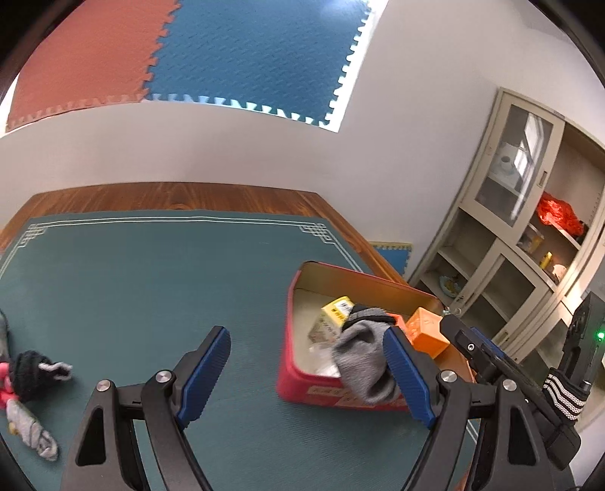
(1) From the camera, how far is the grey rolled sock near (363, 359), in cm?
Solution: 16.2
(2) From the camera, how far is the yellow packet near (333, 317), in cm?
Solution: 24.9
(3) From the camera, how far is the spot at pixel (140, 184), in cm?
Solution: 48.6
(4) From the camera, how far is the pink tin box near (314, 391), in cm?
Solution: 19.5
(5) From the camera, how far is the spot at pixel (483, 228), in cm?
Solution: 123.7
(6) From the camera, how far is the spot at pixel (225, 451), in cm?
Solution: 15.0
